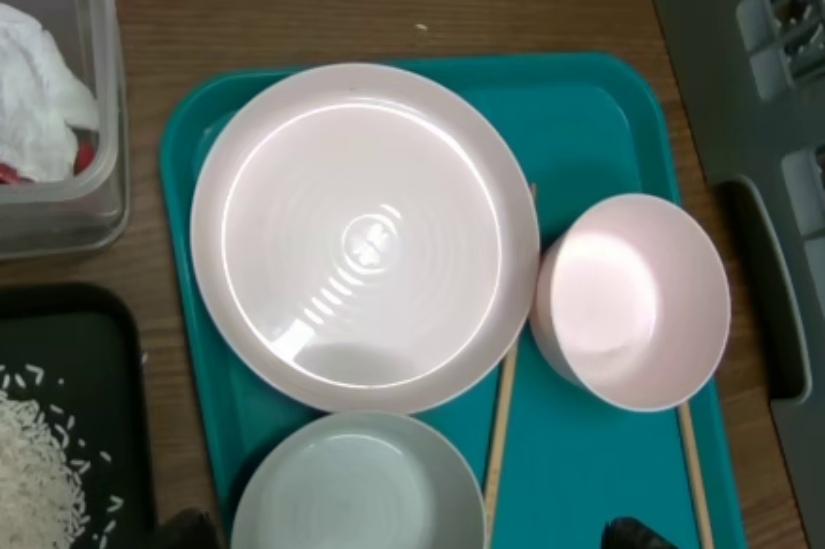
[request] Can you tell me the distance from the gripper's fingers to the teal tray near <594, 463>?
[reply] about 30.3 cm
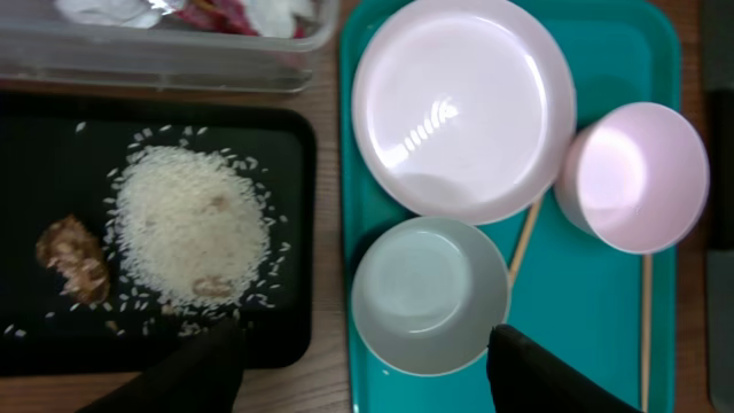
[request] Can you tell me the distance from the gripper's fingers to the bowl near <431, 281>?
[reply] about 22.9 cm
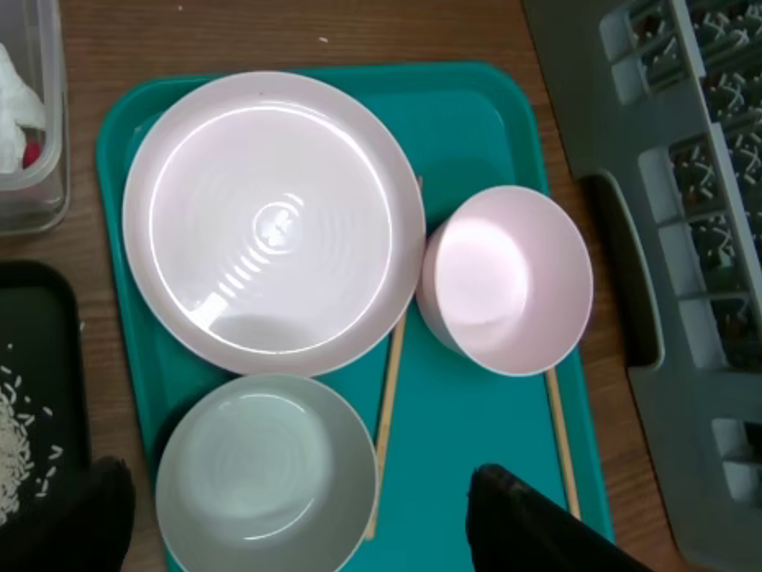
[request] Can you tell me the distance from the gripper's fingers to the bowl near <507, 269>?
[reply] about 32.4 cm
